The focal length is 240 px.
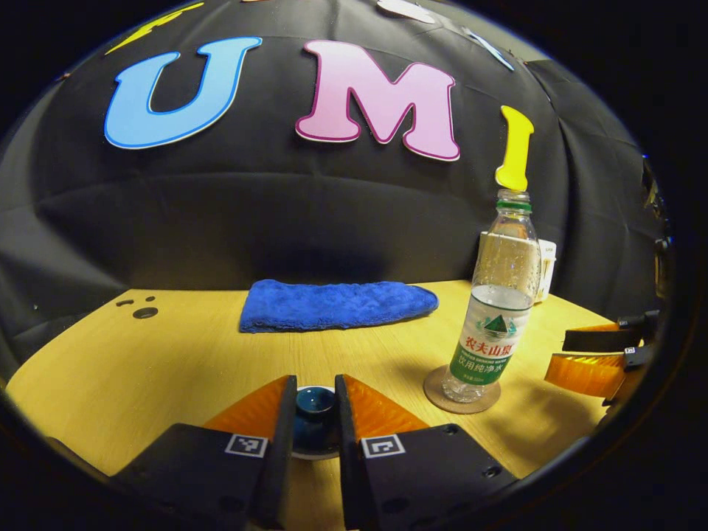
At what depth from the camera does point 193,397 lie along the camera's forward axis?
0.158m

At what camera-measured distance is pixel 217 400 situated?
0.166 meters

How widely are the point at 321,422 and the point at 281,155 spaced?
1.325 feet

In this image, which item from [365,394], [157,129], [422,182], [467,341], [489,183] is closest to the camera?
[365,394]

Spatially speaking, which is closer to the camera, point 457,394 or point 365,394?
point 365,394

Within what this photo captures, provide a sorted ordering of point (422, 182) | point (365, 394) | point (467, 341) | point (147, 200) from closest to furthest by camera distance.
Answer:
point (365, 394), point (467, 341), point (147, 200), point (422, 182)

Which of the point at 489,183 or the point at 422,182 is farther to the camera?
the point at 489,183

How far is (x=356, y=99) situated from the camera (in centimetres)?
32.9

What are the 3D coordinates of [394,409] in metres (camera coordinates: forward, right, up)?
(0.097, 0.025, -0.082)

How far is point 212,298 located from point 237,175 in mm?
287

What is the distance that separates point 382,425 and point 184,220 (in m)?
0.445

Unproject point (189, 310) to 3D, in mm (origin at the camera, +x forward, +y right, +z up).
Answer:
(348, -302, -96)

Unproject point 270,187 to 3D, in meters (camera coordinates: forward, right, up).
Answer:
(0.359, -0.138, 0.152)

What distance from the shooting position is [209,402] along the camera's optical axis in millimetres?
160

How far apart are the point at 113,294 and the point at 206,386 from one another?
0.455m

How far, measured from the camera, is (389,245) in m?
0.486

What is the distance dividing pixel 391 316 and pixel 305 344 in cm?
14.9

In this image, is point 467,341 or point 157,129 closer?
point 467,341

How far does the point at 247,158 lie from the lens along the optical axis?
1.053 ft

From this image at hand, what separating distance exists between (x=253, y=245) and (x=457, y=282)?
20.45 inches

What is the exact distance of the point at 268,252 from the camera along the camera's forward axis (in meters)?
0.418

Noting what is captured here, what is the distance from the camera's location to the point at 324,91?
30.5 cm

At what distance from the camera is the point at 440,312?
1.383ft
